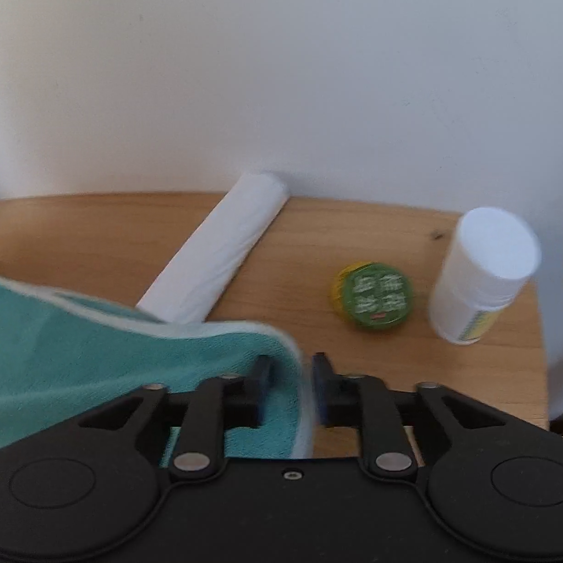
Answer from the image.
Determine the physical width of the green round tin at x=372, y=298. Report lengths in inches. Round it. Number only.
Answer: 2
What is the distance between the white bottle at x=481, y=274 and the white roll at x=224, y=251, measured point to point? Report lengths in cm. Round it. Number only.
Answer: 15
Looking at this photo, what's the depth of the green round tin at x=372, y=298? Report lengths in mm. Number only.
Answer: 179
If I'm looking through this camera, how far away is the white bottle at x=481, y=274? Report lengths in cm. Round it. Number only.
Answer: 13
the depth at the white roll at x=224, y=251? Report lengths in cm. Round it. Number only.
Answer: 21
